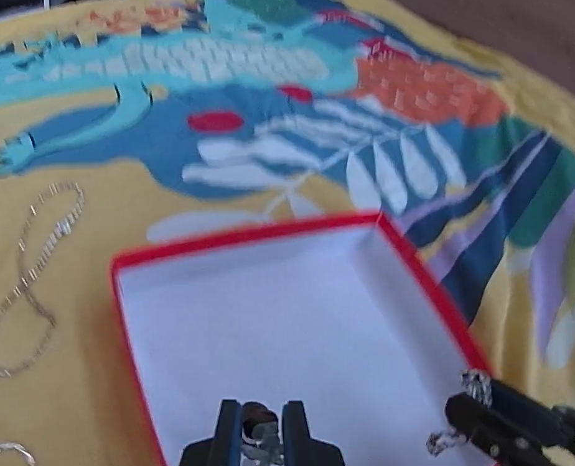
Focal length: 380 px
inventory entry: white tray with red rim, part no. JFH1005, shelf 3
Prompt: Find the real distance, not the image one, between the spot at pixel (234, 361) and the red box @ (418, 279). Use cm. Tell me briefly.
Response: Roughly 14.4 cm in a straight line.

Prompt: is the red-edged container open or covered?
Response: it's open at the top, with its white inside showing.

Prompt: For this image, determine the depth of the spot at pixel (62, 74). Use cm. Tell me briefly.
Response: Somewhere near 46.6 cm.

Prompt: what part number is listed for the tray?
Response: the tray's part number is JFH1005.

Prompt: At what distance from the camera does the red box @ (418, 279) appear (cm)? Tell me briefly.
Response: 26.8 cm from the camera.

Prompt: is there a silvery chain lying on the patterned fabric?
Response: yes, on the left side

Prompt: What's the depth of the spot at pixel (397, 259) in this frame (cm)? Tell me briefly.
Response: Roughly 28.5 cm.

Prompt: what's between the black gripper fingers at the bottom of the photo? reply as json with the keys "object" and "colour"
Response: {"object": "small shiny thing with a dark round part on top", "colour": "silver and black"}

